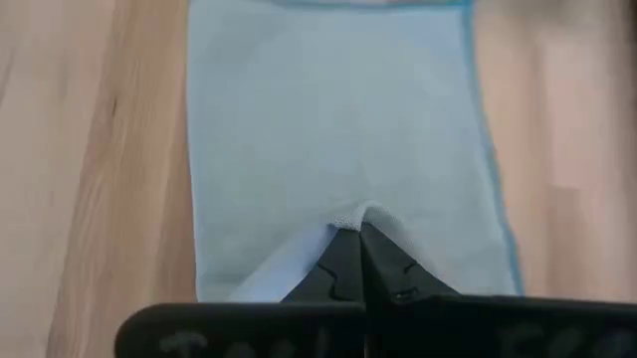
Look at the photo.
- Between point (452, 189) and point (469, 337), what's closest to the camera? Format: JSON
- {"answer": "point (469, 337)"}
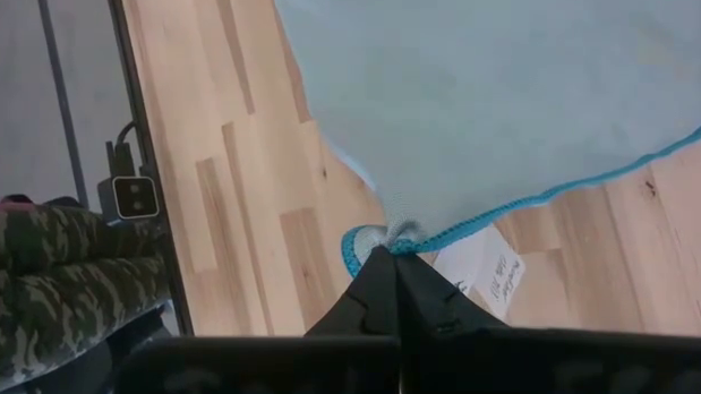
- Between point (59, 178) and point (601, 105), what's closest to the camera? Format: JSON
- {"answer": "point (601, 105)"}
